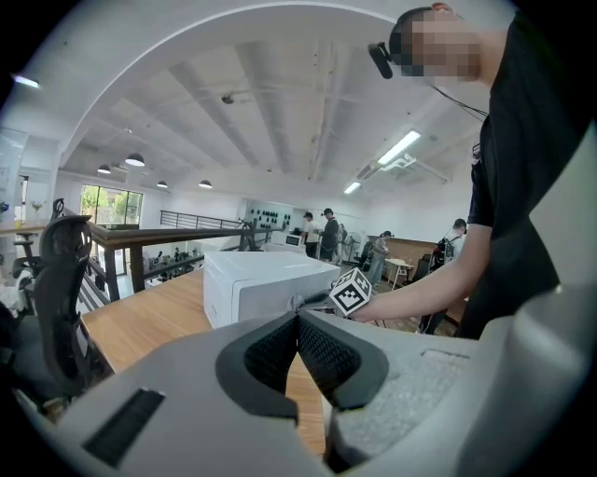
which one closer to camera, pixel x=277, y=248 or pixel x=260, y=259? pixel x=260, y=259
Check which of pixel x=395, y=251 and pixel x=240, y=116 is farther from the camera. pixel x=395, y=251
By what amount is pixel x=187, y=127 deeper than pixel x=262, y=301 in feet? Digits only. 8.3
